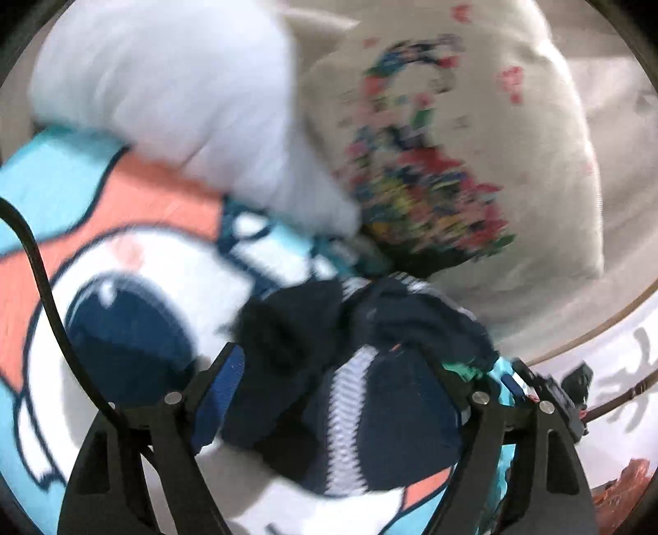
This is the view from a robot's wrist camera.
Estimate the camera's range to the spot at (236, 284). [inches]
Around 7.4 in
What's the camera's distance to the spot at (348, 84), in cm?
Around 15.6 cm
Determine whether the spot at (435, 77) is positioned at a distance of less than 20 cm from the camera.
Yes
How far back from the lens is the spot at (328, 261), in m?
Around 0.263 m
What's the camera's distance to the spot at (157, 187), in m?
Around 0.178 m
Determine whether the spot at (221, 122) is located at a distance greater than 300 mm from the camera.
No
